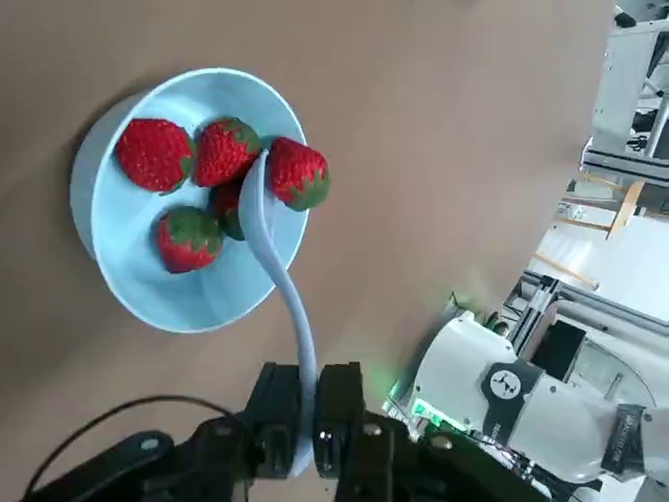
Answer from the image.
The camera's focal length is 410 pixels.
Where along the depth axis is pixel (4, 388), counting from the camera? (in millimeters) That's 188 mm.
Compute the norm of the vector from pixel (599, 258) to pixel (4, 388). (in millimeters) Estimated: 4161 mm.
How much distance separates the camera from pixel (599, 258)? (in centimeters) 353.9 cm, roughly.
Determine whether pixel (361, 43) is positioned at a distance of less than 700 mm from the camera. Yes
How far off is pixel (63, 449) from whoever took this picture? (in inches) I'd say 8.4 in.
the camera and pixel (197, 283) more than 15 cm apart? Yes
